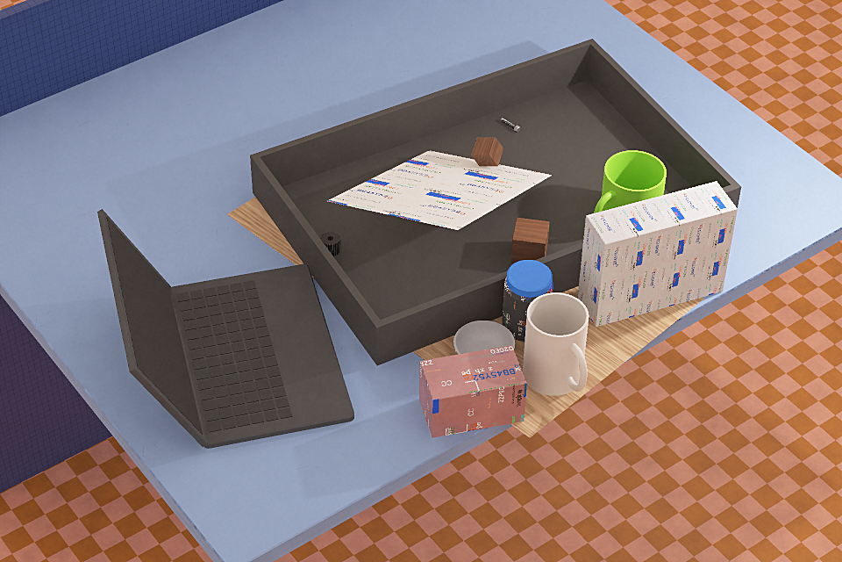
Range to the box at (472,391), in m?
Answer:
2.36 meters.
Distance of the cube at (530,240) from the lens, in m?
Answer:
2.60 meters.
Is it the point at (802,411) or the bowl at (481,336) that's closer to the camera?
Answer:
The bowl at (481,336).
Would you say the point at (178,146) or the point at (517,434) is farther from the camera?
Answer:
The point at (517,434).
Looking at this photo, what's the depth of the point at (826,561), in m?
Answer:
3.30 meters.
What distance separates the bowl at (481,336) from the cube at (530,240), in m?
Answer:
0.17 meters.
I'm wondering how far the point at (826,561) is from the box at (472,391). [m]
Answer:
1.21 meters.
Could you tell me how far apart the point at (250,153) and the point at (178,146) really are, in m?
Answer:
0.11 meters.
